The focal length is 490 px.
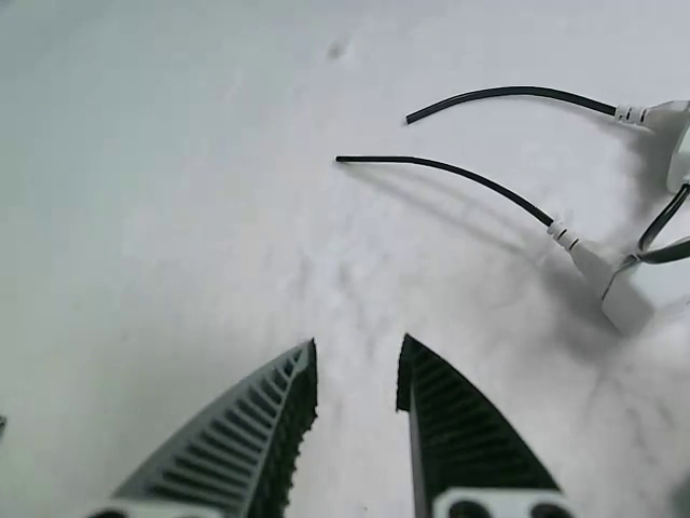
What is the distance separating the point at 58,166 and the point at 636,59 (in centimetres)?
31.0

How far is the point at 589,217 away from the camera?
21.3cm

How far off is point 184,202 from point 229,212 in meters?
0.03

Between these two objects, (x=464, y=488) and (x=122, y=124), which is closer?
(x=464, y=488)

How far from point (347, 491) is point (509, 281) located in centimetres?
10.4

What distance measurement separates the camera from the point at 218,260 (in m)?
0.23

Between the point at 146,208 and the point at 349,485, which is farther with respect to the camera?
the point at 146,208

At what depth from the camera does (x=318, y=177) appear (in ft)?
0.80

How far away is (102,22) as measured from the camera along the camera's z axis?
32.6cm

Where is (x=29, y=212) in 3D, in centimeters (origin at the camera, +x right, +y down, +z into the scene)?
(-15.8, -2.1, 25.5)

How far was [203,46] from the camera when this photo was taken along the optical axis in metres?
0.30

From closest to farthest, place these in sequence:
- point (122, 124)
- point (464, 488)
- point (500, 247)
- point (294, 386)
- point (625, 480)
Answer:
point (464, 488)
point (294, 386)
point (625, 480)
point (500, 247)
point (122, 124)

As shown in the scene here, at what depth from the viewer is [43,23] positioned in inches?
13.16

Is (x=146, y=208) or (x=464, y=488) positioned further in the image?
(x=146, y=208)

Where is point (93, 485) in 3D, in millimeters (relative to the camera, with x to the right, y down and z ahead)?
(-91, 88, 186)

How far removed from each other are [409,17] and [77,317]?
0.24 meters

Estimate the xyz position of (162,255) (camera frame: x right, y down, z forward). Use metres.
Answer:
(-0.082, 0.001, 0.232)

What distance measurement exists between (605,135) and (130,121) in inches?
9.75

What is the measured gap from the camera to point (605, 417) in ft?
0.57

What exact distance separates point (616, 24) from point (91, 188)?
0.962 ft

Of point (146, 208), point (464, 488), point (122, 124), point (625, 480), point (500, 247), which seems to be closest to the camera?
point (464, 488)

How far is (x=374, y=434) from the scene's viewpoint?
182 mm

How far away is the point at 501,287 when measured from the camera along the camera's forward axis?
0.667 feet
